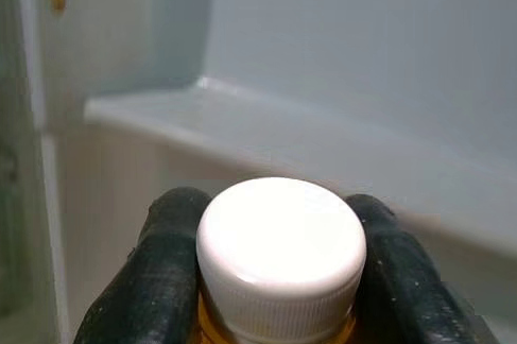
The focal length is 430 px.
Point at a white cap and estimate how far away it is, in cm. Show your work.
Pixel: (281, 246)
Edges: (197, 236), (356, 284)
Apparent size = √((356 − 197)² + (284 − 236)²) = 166 px
Physical size ≈ 2.6 cm
Depth = focal length × physical size ÷ apparent size = 430 × 2.6 ÷ 166 = 6.7 cm
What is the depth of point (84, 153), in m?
0.224
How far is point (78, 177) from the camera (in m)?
0.230
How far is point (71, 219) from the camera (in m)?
0.243
